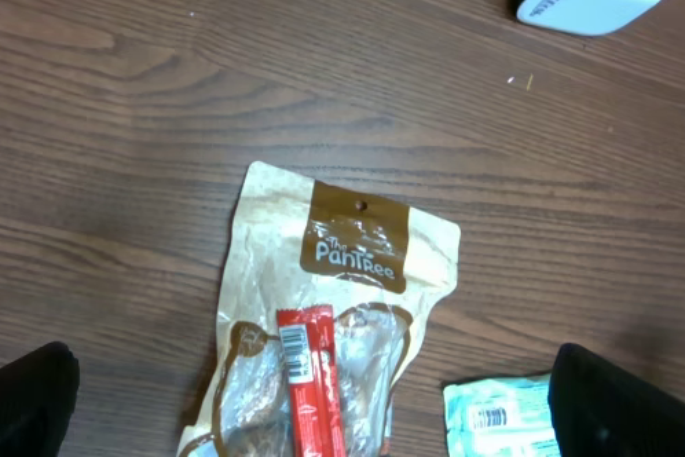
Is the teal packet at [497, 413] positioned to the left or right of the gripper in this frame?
Right.

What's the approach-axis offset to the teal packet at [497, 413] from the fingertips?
14.7 cm.

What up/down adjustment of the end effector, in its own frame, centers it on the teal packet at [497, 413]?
19.3 cm down.

